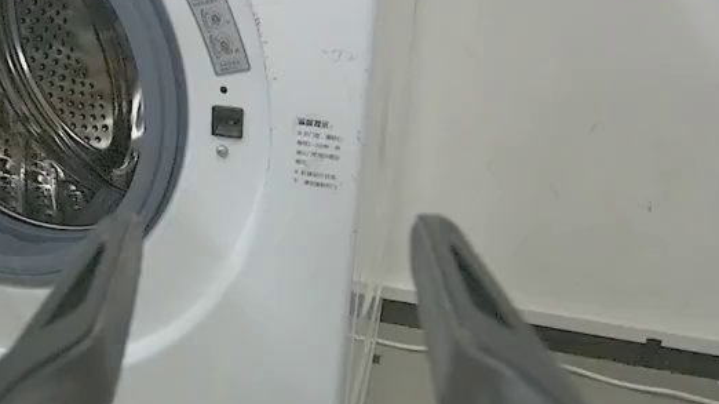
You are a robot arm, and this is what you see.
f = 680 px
> Which one is farther, camera-wise: pixel x=535, y=54 or the drum at x=3, y=65?
pixel x=535, y=54
> Taking depth into account, what's the distance between pixel x=535, y=54 and the drum at x=3, y=65?
65.8 cm
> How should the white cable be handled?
Gently, without yanking or pinching it
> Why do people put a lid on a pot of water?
To make it boil faster
> Could you figure out which of pixel x=2, y=47 and pixel x=24, y=277 is farther away?
pixel x=2, y=47
> Determine whether pixel x=8, y=141 or pixel x=252, y=64 is closer to the camera.
pixel x=252, y=64
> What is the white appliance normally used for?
Washing clothes
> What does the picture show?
Two grey gripper fingers are in front of a white front-loading washing machine with its drum exposed, beside a pale wall with a white cable running near its base.
